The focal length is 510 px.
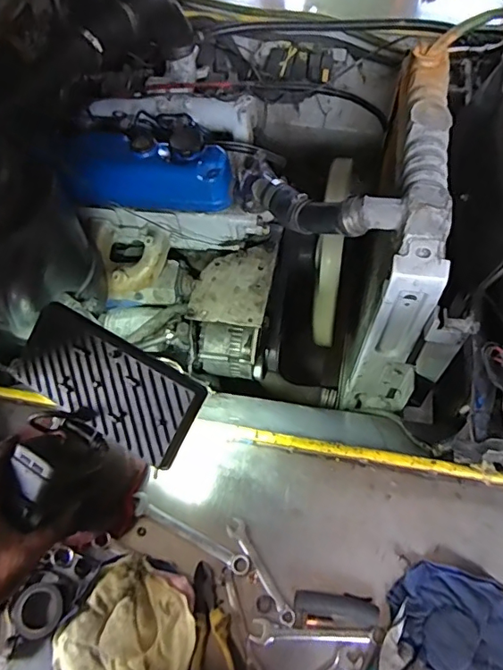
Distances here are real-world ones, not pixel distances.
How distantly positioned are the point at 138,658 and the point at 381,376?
589 millimetres

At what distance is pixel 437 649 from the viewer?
1.749 feet

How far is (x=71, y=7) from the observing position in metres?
1.111

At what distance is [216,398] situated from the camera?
2.806 ft

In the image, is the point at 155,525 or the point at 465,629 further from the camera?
the point at 155,525

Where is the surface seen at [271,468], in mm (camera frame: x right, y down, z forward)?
(25, 171, 652)

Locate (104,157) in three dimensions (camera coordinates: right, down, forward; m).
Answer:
(-0.269, -0.325, 0.935)

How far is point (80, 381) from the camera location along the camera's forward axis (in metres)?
0.568

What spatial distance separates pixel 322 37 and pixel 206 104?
367 mm

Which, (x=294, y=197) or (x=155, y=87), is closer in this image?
(x=294, y=197)

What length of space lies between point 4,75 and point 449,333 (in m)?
0.805

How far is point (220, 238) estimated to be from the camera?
96.0cm

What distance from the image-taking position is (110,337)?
577 mm

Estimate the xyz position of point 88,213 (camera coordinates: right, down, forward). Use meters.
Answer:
(-0.319, -0.238, 0.995)

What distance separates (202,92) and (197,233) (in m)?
0.349

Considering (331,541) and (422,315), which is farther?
(422,315)

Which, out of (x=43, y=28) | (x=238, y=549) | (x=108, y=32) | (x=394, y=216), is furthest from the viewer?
(x=43, y=28)

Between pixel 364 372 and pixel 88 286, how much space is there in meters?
0.508

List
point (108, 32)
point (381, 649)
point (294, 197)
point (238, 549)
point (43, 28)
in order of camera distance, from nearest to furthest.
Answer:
point (381, 649)
point (238, 549)
point (294, 197)
point (108, 32)
point (43, 28)

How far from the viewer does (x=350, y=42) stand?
3.945 ft

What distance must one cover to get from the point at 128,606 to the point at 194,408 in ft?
0.773

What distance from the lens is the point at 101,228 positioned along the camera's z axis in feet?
3.255

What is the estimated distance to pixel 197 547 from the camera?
1.966ft
